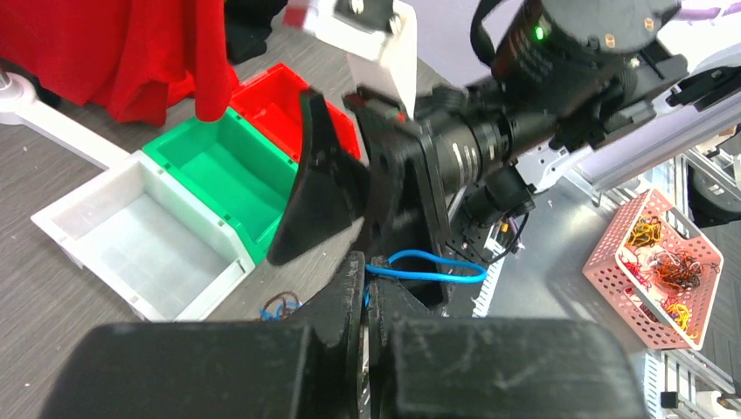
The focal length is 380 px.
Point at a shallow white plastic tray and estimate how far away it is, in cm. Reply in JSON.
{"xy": [129, 224], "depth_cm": 45.1}
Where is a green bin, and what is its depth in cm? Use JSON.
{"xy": [219, 157], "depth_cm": 53.4}
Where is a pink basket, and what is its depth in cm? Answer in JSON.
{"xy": [605, 271], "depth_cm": 68.6}
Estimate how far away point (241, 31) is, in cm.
61.4
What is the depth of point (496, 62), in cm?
20.2
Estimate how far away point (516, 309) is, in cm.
62.7
